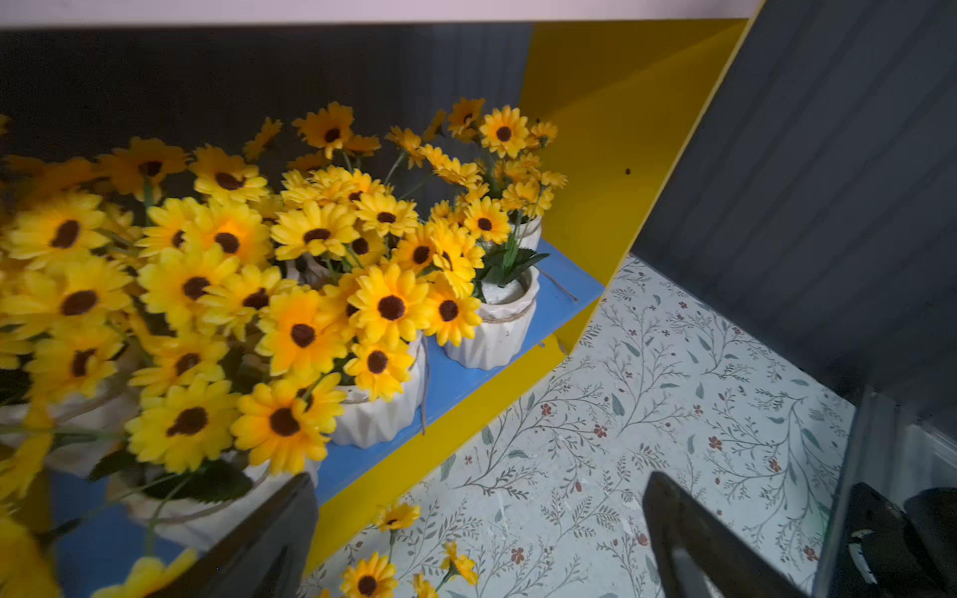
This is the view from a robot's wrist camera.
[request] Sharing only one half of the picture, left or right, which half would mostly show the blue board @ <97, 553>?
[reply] Left
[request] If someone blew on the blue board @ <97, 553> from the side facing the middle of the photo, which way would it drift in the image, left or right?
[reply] Left
